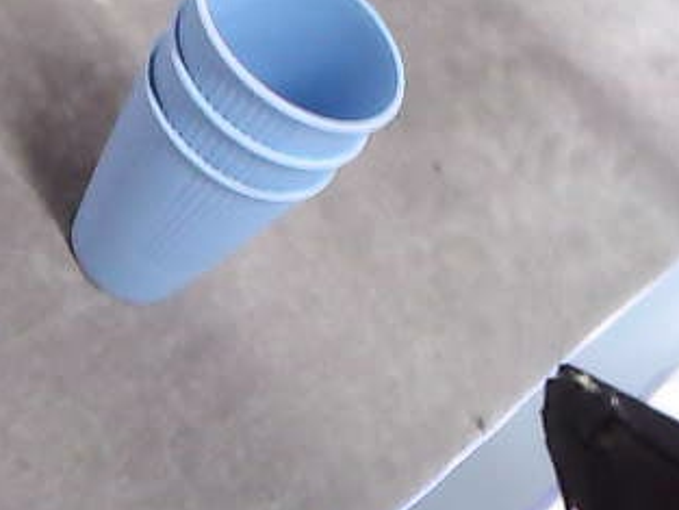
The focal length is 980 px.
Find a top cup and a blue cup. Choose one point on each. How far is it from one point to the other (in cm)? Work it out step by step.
Top cup: at (291, 55), depth ≈ 38.3 cm
Blue cup: at (267, 170), depth ≈ 33.2 cm
Difference in the image plane ≈ 4.8 cm
Depth difference = 38.3 − 33.2 = 5.1 cm
Distance = √(difference in the image plane² + depth difference²) = √(4.8² + 5.1²) = 7.0 cm
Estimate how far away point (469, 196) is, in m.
0.588
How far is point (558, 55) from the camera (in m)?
0.738
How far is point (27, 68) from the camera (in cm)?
47.4
